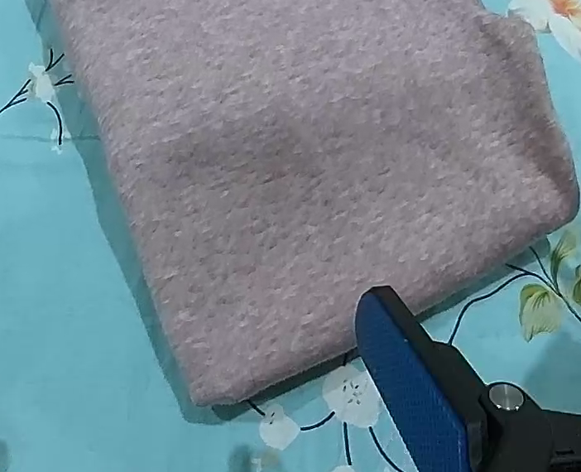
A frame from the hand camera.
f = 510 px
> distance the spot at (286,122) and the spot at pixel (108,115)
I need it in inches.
3.2
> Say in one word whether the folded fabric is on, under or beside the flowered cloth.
On
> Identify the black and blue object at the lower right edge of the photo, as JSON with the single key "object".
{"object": "gripper finger"}
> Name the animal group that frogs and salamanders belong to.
Amphibians
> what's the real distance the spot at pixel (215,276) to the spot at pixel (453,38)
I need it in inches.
7.1
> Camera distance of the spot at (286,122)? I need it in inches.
9.1
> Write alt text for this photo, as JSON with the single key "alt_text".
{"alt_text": "A folded greyish-mauve piece of fabric lying on a light blue floral cloth, with a black and blue gripper finger at the lower right."}
